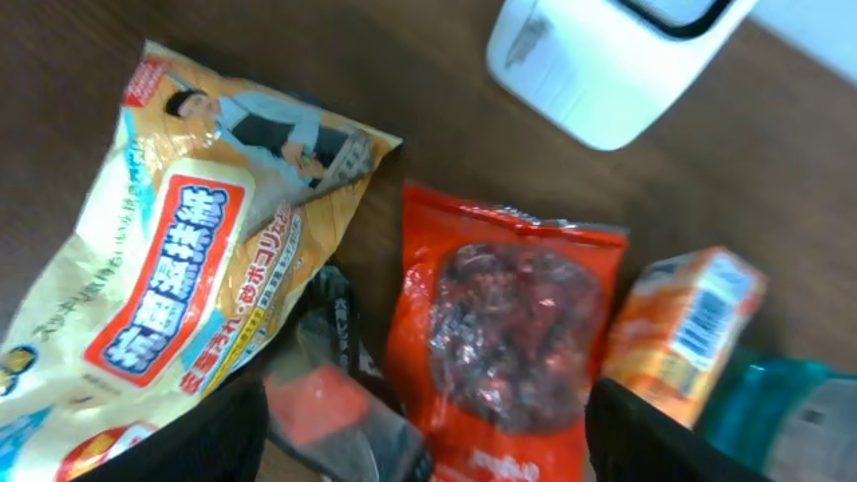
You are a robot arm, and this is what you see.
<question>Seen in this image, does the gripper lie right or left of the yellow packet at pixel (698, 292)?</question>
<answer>left</answer>
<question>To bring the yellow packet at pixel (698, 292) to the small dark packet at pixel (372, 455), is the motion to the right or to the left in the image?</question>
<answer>left</answer>
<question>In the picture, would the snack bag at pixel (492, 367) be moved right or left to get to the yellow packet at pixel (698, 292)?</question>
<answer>right</answer>
